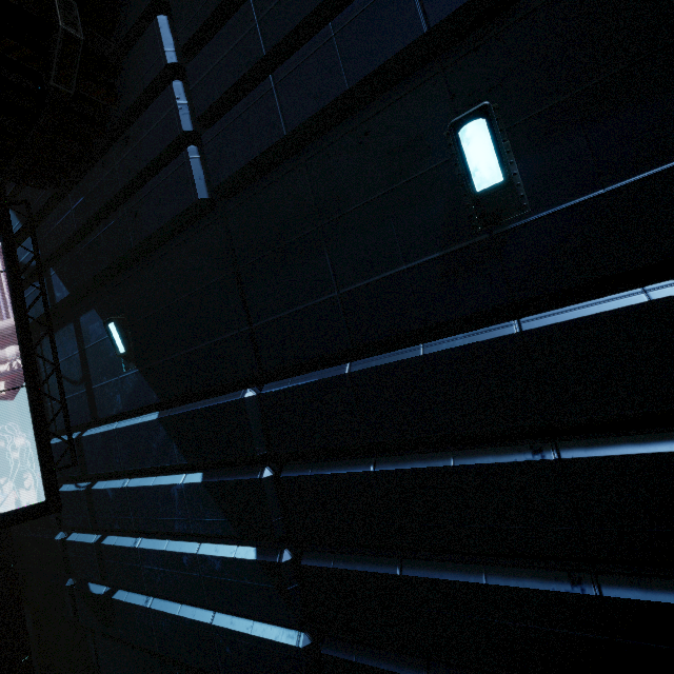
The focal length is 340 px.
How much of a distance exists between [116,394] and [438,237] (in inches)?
228

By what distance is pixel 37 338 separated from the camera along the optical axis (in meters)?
7.31

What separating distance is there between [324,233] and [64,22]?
4.19 metres

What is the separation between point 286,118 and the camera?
135 inches

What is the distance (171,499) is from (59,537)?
13.8ft

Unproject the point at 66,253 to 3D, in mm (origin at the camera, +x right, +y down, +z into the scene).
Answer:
(-5007, -1552, 6246)

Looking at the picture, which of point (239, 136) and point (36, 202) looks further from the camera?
point (36, 202)

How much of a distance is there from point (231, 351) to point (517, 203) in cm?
347

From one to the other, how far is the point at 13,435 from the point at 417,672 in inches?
403

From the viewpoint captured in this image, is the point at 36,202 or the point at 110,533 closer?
the point at 110,533

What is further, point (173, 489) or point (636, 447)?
point (173, 489)

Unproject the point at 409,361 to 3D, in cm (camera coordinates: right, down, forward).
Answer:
(63, 22, 293)

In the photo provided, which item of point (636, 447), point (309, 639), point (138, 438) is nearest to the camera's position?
point (636, 447)

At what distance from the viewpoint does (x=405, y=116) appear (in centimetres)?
304

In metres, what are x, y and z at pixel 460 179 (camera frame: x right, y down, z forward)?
(1.04, -1.32, 2.83)

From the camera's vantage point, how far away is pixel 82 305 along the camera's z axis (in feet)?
20.4

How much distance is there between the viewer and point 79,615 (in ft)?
21.4

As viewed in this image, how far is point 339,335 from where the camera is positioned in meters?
3.51

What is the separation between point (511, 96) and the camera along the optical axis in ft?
8.61

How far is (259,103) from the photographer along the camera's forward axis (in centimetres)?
361

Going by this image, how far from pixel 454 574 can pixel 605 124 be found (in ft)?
11.9

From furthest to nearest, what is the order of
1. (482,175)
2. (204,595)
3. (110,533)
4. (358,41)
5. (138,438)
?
(110,533) → (138,438) → (204,595) → (358,41) → (482,175)

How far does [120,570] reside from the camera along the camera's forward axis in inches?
222
